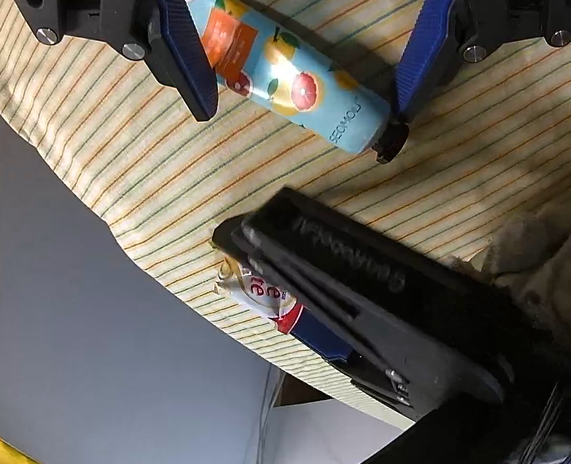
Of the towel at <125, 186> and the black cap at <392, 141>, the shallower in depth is the black cap.
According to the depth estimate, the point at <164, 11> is 6 centimeters from the camera.
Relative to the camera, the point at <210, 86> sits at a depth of 10 centimeters.
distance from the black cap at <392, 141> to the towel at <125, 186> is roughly 14 centimeters
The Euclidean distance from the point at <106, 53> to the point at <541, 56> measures 19 centimeters.
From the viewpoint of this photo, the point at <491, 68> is 10 centimeters away.
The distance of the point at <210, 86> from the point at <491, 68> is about 11 centimeters.
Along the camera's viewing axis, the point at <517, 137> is 11 centimeters out.
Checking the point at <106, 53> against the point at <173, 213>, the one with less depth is the point at <106, 53>.
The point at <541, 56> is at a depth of 9 centimeters.
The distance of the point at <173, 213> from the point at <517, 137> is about 18 centimeters.
